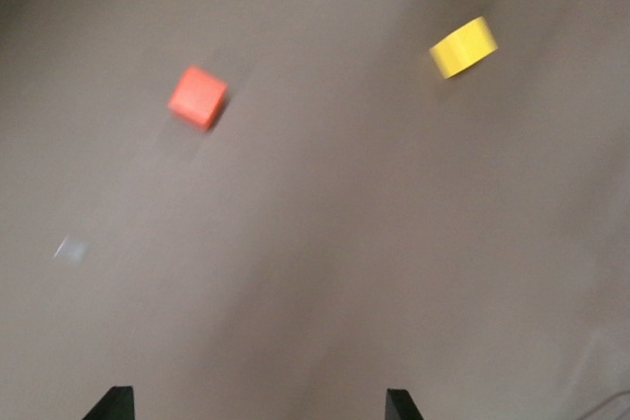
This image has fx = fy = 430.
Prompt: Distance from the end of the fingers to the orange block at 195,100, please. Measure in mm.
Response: approximately 418 mm

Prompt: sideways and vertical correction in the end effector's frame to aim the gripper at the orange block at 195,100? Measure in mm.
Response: left by 100 mm; up by 194 mm

